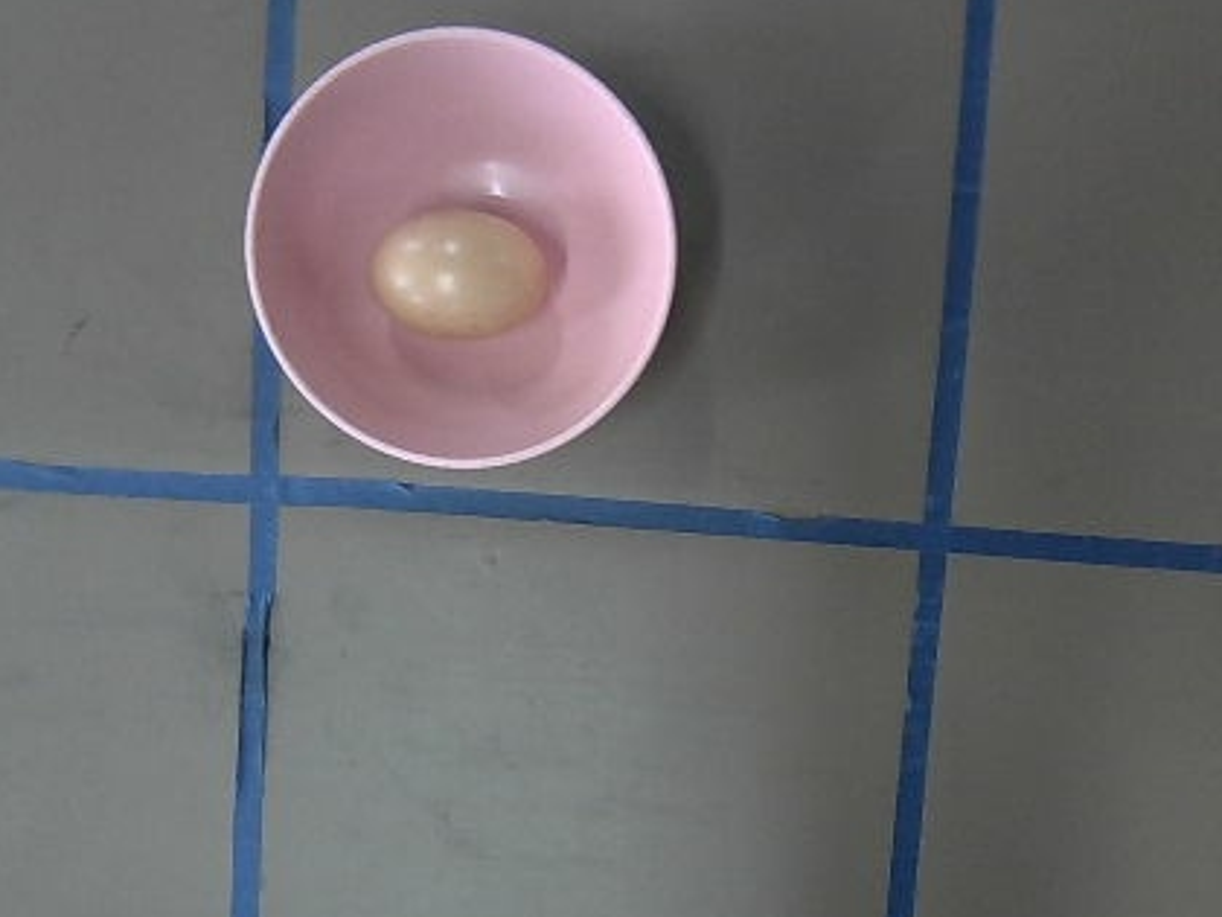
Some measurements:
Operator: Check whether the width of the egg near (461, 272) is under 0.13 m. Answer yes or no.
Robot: Yes.
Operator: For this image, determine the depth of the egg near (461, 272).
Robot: 44.0 cm.
